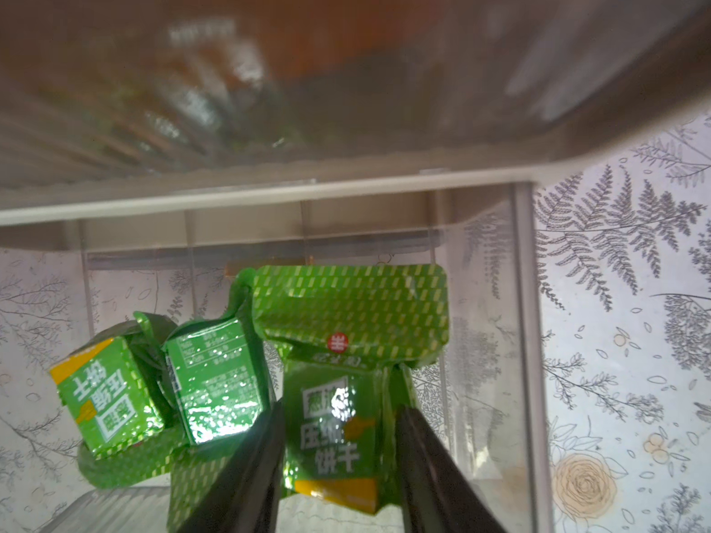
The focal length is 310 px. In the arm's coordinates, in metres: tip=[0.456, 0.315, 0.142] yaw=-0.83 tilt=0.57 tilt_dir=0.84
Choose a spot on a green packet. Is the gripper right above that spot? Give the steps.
Green packet: at (332, 450)
Where the gripper would land: (338, 430)
Error right in the image: about -0.001 m
Error up in the image: about -0.003 m
Image right, in the arm's axes = (cos(yaw), sin(yaw)) = (cos(-0.83), sin(-0.83)) = (0.675, -0.738)
Image up, in the arm's axes = (-sin(yaw), cos(yaw)) = (0.738, 0.675)
Move = error right * image right + error up * image up = -0.001 * (0.675, -0.738) + (-0.003) * (0.738, 0.675) = (-0.003, -0.001) m
Target = tip + move = (0.456, 0.315) + (-0.003, -0.001) = (0.453, 0.314) m
Length of the move = sqrt((-0.003)^2 + (-0.001)^2) = 0.003 m
Lined up (within 0.02 m)? 0.003 < 0.02, so yes
